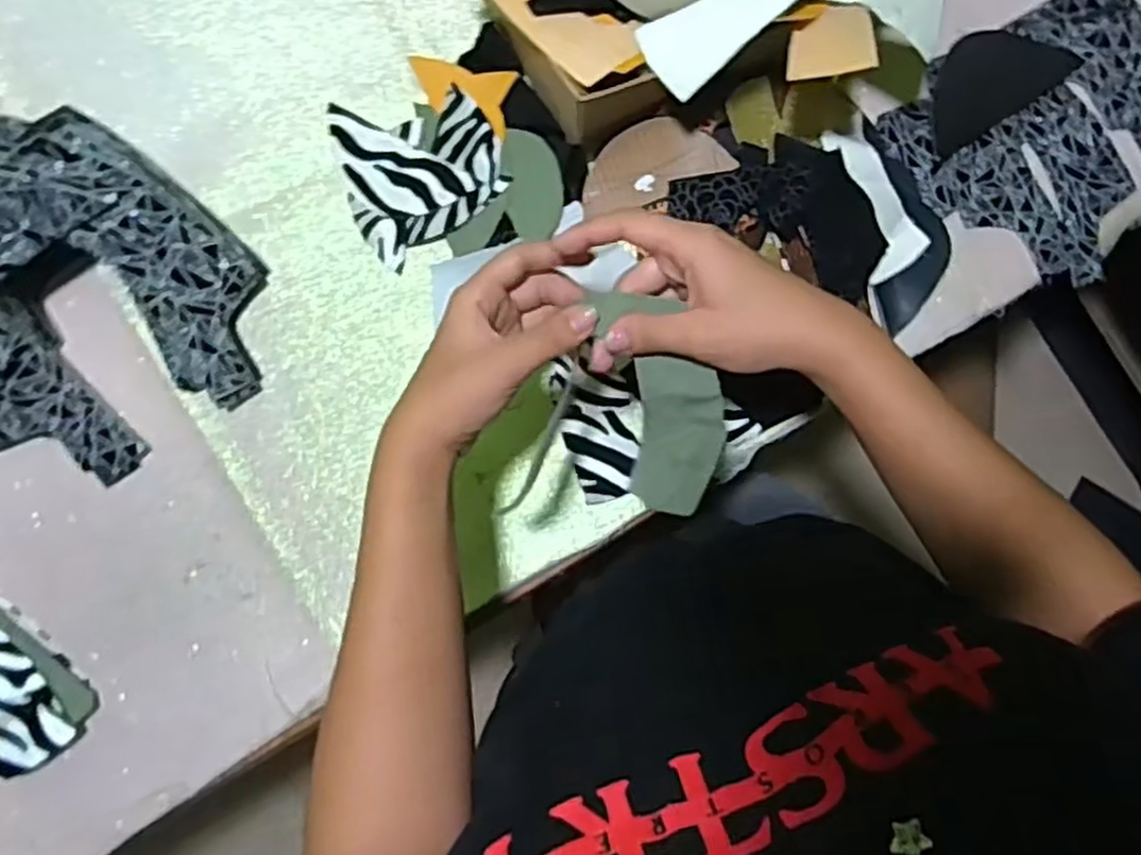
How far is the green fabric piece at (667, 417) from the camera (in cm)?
41.1
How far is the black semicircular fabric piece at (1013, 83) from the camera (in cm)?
61.2
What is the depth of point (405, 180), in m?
0.558
